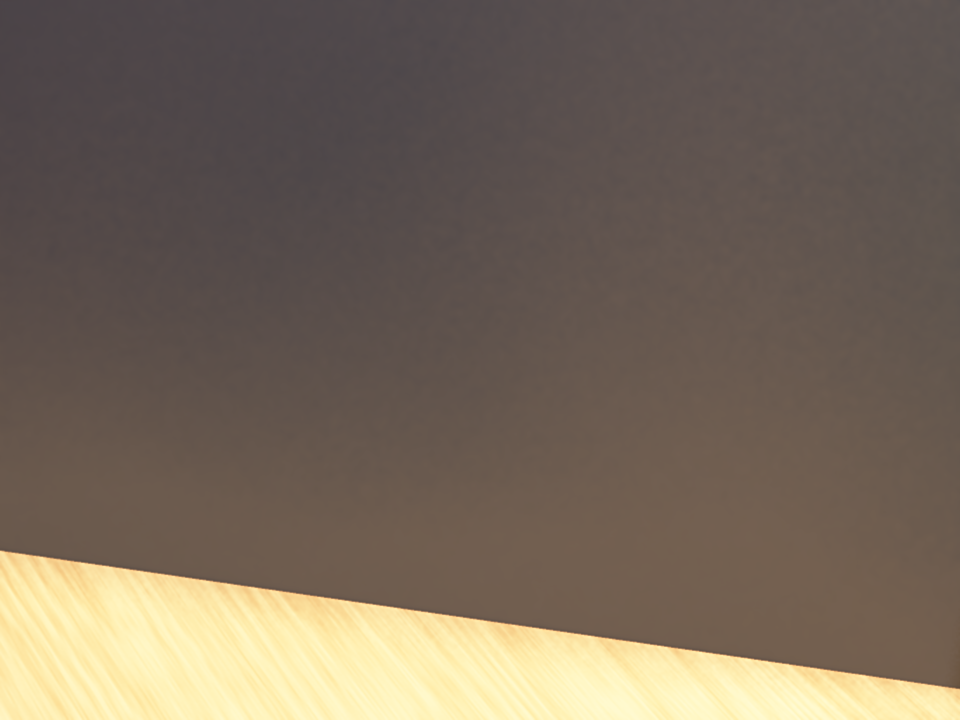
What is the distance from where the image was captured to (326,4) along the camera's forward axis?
41.2 centimetres

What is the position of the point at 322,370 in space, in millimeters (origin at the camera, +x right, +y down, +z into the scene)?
(-37, 2, 469)

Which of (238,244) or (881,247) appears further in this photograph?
(238,244)

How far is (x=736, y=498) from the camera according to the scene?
1.529 feet

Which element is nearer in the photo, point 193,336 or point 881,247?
point 881,247

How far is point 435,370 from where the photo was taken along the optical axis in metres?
0.462

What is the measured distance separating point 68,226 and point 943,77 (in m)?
0.200

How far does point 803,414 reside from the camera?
448 millimetres

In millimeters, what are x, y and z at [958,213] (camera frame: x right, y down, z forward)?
(99, -30, 410)

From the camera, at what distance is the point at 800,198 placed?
16.36 inches

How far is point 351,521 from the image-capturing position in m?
0.496

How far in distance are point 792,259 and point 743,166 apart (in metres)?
0.025

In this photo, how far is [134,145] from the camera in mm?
442

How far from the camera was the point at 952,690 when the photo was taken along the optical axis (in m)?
0.487

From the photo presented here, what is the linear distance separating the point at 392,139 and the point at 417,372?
0.204ft

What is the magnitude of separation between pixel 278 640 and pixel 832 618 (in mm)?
138

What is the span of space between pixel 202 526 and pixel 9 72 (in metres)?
0.131

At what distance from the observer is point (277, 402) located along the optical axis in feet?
1.567

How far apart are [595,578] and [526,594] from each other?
0.063ft

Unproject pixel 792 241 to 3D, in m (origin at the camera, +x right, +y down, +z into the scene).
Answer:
(0.066, -0.025, 0.422)
